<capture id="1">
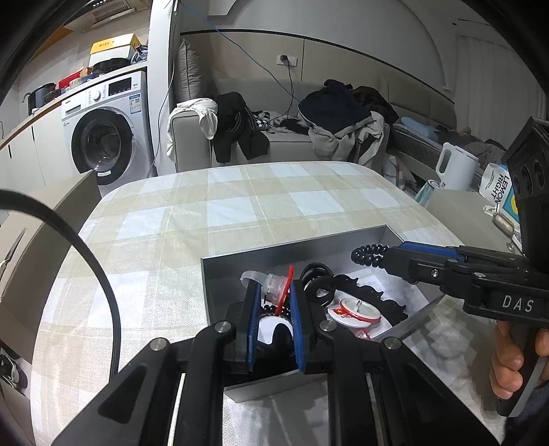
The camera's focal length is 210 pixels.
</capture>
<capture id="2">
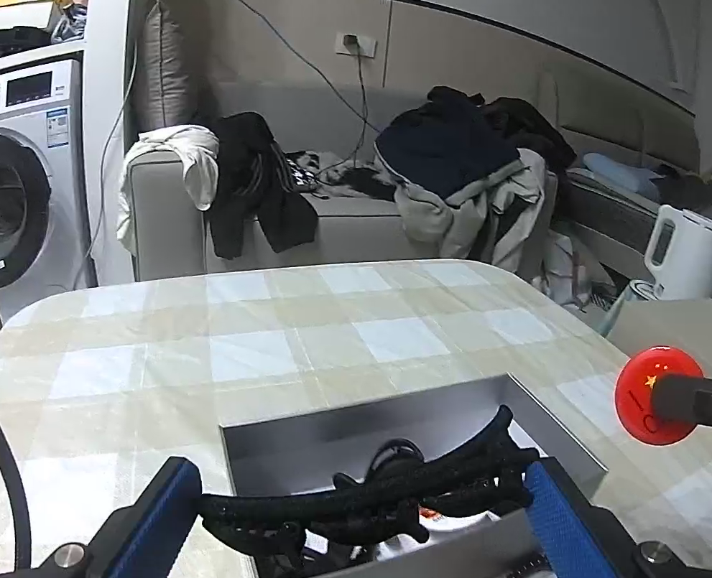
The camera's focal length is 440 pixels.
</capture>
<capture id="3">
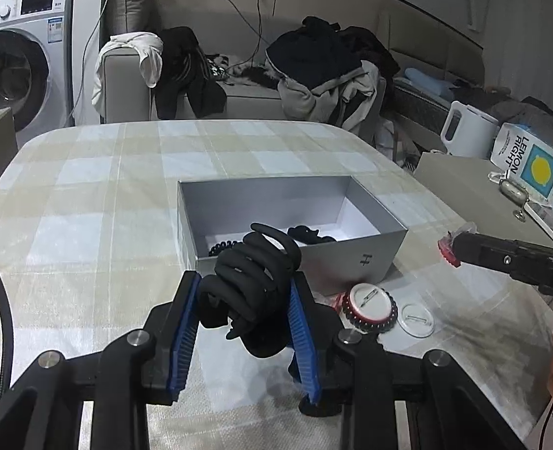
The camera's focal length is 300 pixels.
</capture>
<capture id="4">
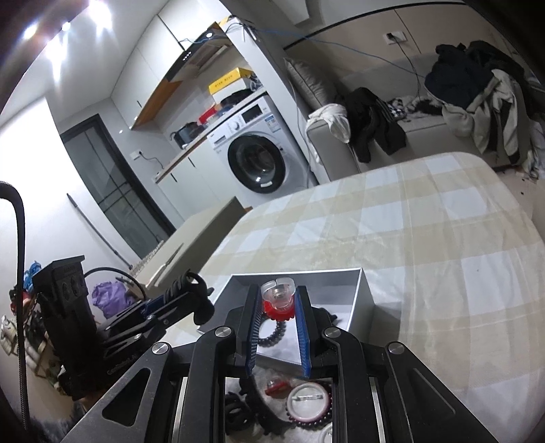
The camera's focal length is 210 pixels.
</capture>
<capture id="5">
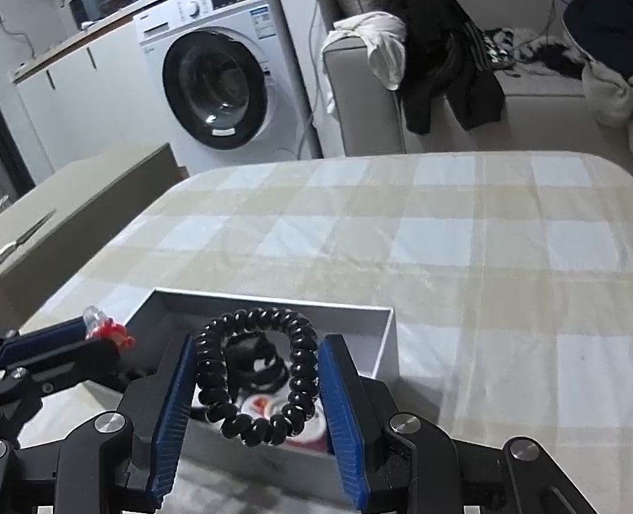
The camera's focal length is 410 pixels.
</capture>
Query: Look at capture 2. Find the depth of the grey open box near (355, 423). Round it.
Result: 24cm.
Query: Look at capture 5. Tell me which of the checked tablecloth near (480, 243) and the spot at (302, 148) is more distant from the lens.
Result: The spot at (302, 148).
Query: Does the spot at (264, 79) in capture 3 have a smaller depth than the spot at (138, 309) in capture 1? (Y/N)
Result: N.
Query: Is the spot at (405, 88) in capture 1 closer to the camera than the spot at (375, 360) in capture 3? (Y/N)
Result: N.
